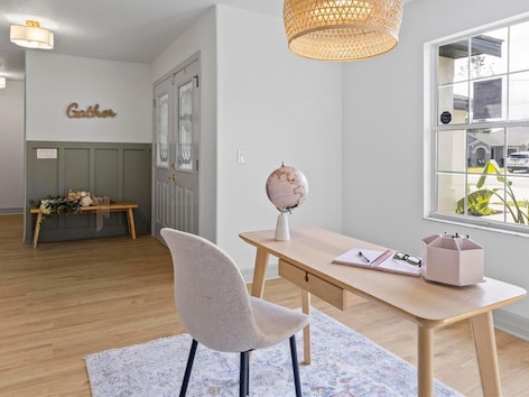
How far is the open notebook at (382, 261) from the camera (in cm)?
158.9
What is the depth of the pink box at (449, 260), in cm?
132.0
